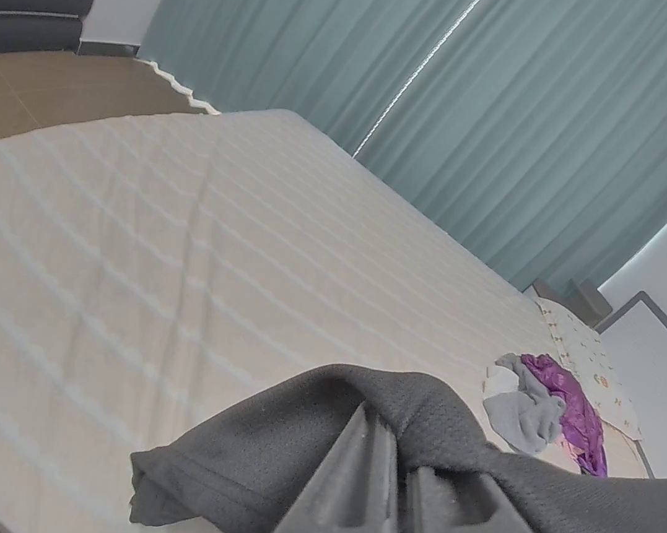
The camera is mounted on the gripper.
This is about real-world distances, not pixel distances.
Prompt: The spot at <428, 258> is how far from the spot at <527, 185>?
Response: 35.2 in

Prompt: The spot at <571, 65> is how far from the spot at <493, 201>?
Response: 32.6 in

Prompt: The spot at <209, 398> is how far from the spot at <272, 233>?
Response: 14.6 in

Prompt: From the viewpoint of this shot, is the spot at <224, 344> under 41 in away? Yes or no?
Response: yes

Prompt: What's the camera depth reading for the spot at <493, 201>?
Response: 61.0 in

